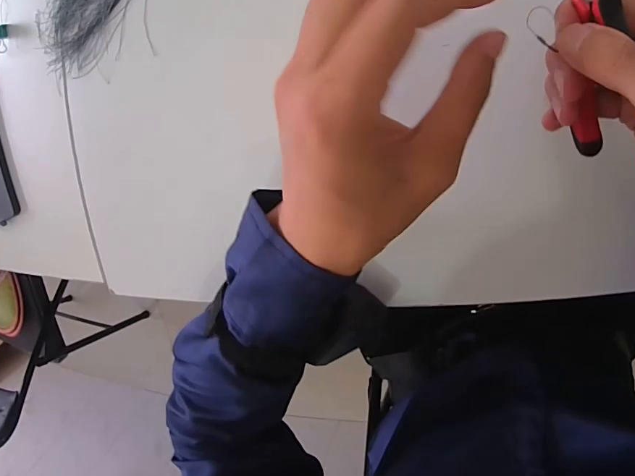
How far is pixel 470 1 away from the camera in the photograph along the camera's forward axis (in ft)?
0.429

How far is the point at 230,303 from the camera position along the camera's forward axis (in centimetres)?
23.2

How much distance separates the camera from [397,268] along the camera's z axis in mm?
285

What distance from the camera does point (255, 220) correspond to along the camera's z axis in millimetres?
220

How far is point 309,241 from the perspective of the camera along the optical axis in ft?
0.625

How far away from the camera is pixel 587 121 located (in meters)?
0.179

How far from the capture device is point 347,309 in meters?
0.268

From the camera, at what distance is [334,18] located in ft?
0.449

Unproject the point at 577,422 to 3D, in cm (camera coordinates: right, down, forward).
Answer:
(16.8, 13.0, 24.3)

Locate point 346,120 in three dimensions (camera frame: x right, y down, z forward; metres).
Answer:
(0.009, -0.037, 0.136)

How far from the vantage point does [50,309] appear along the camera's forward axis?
1032 mm
